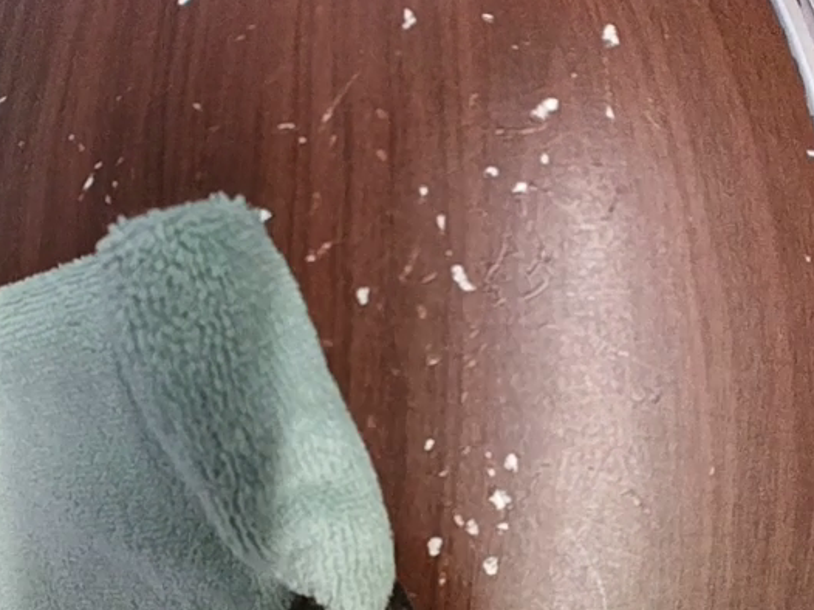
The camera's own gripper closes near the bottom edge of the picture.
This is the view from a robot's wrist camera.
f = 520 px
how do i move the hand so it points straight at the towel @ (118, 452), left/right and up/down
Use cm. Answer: left 5 / up 2
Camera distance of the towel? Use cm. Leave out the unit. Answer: 10
